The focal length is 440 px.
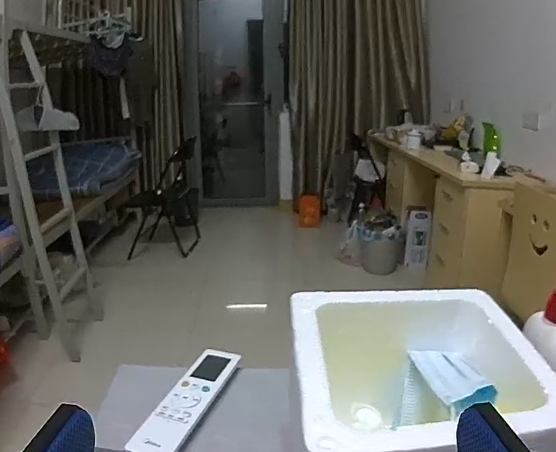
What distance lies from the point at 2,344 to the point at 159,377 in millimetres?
1395

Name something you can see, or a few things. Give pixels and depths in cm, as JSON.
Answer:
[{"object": "white remote control", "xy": [186, 405], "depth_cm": 42.2}]

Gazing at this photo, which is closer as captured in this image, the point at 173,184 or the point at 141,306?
the point at 141,306

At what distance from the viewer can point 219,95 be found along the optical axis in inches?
150.09

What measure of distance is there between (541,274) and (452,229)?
0.792 metres

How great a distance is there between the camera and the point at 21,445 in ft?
3.992

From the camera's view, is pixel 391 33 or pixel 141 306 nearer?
pixel 141 306

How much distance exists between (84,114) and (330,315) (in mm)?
3858

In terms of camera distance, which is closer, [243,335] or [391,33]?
[243,335]

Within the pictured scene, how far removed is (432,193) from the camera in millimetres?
2585

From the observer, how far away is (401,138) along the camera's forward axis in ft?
9.328

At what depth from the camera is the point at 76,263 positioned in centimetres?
208.2

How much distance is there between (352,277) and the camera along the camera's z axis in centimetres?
257.6

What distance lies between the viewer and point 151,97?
11.387ft

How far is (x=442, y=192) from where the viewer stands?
203.0 centimetres

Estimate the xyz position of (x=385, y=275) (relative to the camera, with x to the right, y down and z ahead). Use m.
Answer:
(0.646, 0.291, 2.581)

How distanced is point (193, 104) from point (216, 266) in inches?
67.62

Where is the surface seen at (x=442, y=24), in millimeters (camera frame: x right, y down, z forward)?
(1317, -1662, 3136)
